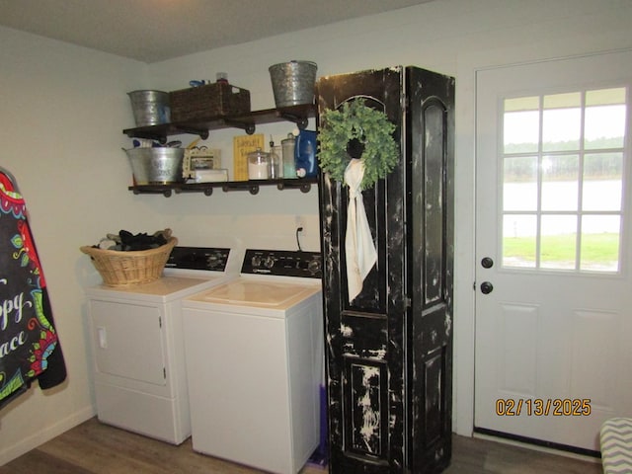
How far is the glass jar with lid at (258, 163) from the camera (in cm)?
259.0
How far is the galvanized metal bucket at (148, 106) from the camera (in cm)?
288.3
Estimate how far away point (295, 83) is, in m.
2.40
